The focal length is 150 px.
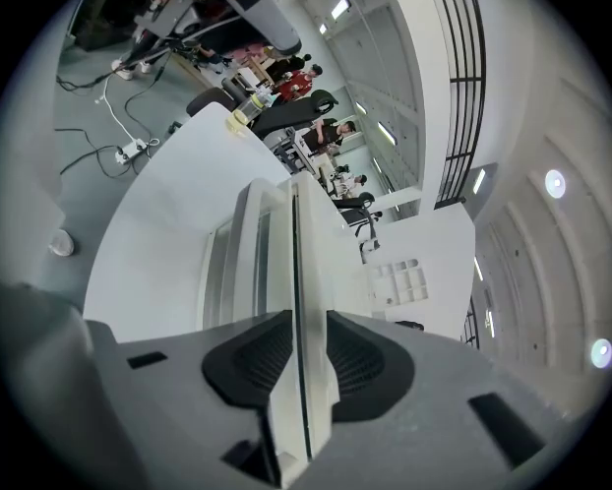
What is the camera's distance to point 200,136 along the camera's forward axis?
30.6cm

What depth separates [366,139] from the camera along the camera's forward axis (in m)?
4.79

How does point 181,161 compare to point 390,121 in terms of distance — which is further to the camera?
point 390,121

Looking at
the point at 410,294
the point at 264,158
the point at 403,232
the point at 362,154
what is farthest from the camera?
the point at 362,154

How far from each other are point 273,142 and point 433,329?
5.07 meters

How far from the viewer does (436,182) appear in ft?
7.44

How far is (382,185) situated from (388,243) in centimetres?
296.3

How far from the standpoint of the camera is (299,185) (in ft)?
0.56

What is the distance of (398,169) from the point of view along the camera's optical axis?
3.90m

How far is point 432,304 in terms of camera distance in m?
2.40

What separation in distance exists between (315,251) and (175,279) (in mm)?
271

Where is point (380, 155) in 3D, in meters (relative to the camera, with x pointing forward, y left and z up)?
(4.819, -2.894, 3.450)

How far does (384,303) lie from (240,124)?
11.882 ft

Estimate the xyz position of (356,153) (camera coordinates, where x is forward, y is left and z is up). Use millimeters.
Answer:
(5381, -2131, 3861)

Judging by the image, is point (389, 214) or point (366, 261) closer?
point (366, 261)

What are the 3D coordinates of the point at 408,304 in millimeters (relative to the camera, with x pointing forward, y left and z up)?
(2652, -2168, -1286)

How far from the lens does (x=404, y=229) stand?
329.7 cm

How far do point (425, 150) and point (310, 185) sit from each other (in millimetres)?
2883

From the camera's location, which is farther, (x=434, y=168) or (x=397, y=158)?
(x=397, y=158)

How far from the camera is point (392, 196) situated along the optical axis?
291.3 cm

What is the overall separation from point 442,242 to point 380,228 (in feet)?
5.16

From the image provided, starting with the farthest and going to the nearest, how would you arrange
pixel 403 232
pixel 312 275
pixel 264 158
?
pixel 403 232 > pixel 264 158 > pixel 312 275

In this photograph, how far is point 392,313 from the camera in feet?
9.10
